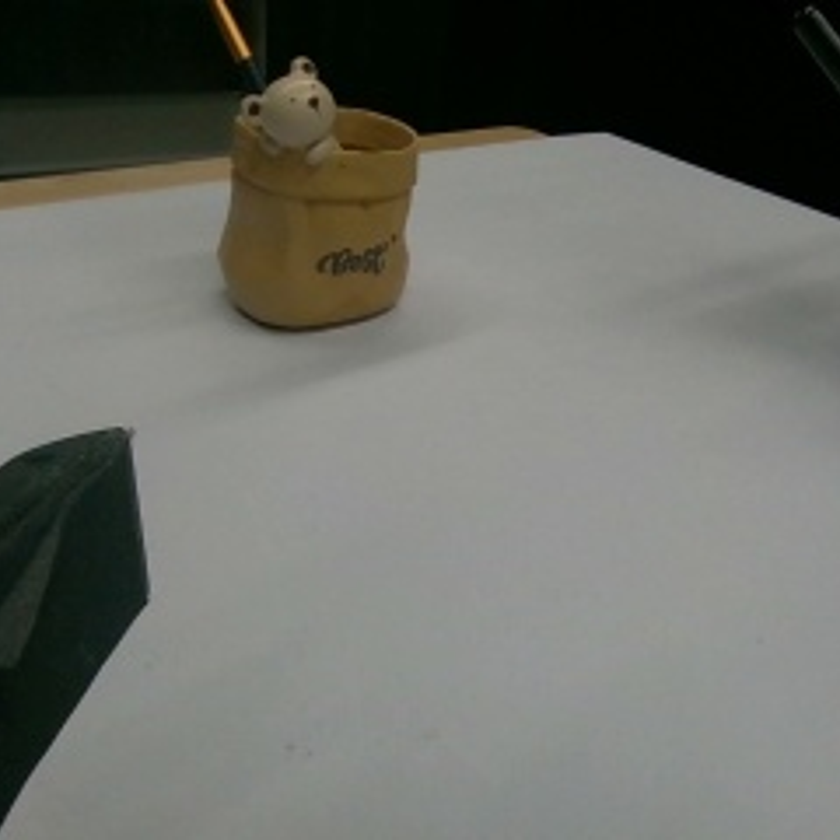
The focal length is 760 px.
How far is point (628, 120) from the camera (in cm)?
149.6
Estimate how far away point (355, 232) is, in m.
0.312
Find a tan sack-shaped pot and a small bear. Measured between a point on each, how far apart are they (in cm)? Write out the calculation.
Tan sack-shaped pot: at (313, 250), depth ≈ 30.7 cm
Small bear: at (292, 113), depth ≈ 27.2 cm
Gap in the image plane ≈ 4.1 cm
Depth gap = 30.7 - 27.2 = 3.5 cm
Total distance = √(gap in the image plane² + depth gap²) = √(4.1² + 3.5²) = 5.4 cm
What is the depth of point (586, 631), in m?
0.214
